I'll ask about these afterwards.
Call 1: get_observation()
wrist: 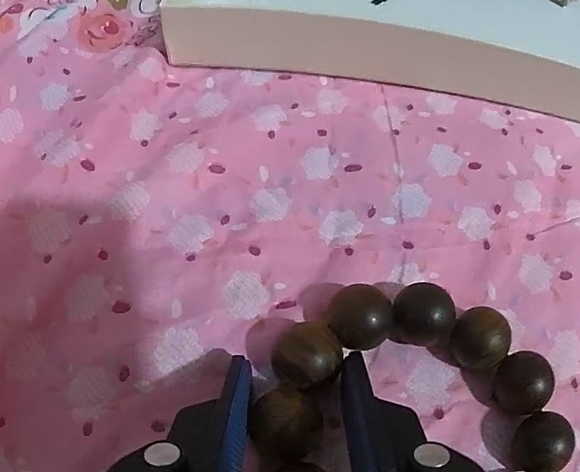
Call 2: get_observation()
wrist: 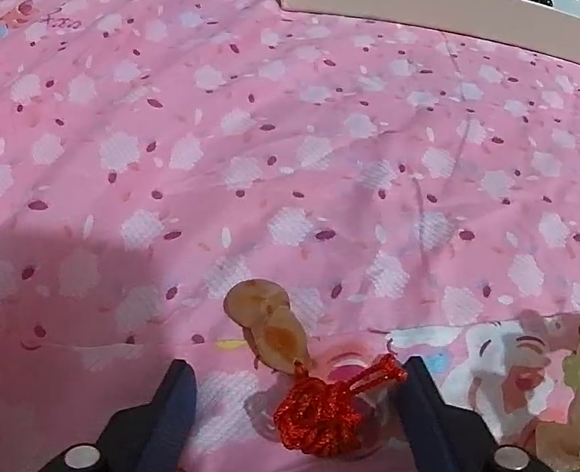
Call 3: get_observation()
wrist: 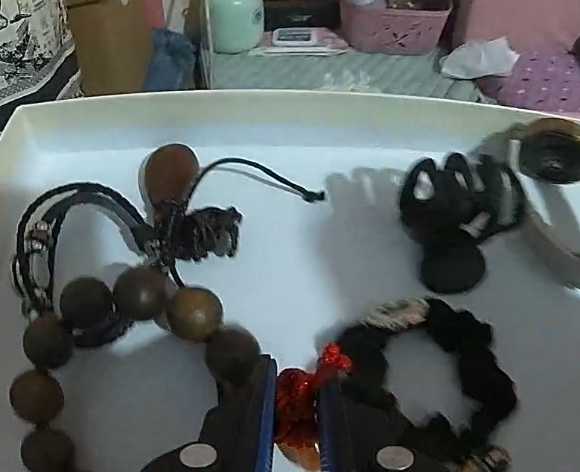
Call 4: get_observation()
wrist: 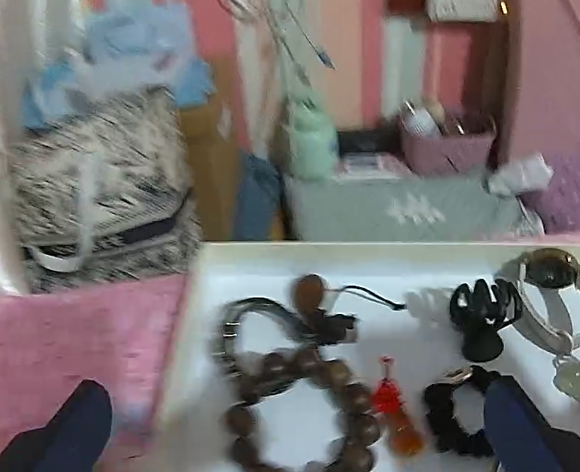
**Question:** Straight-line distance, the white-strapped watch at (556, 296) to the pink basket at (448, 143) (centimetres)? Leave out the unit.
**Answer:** 62

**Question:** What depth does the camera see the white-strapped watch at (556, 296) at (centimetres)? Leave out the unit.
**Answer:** 31

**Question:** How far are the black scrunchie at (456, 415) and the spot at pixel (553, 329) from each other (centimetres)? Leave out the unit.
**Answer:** 9

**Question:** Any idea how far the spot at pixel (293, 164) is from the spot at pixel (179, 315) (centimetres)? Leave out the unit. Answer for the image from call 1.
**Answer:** 7

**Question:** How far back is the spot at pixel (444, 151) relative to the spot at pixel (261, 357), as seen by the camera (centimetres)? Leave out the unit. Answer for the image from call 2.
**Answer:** 6

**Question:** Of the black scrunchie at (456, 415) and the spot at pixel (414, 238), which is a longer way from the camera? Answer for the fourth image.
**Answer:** spot at pixel (414, 238)

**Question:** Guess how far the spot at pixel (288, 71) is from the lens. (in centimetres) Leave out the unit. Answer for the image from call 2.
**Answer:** 22

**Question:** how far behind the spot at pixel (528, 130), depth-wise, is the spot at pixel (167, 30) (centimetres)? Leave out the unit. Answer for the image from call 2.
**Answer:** 4

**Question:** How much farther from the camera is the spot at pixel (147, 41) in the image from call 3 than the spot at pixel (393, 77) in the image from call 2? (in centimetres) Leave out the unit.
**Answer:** 52

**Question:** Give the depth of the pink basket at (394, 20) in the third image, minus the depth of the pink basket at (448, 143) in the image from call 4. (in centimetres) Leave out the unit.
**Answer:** -16

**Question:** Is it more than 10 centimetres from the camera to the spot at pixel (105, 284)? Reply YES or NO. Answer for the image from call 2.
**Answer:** YES

